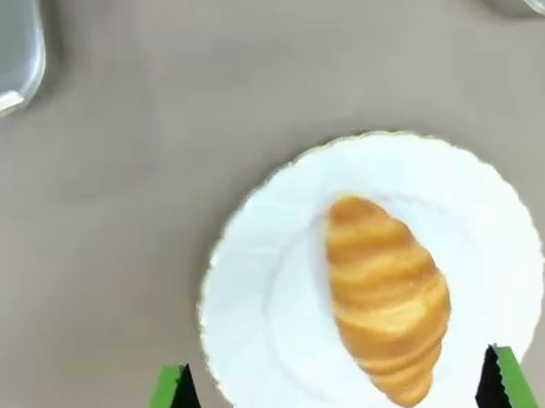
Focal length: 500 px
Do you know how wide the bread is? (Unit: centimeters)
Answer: About 6.6 cm
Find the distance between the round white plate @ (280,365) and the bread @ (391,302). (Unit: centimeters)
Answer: About 8.5 cm
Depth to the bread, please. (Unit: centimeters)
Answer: About 26.9 cm
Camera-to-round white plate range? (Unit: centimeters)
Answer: About 30.7 cm
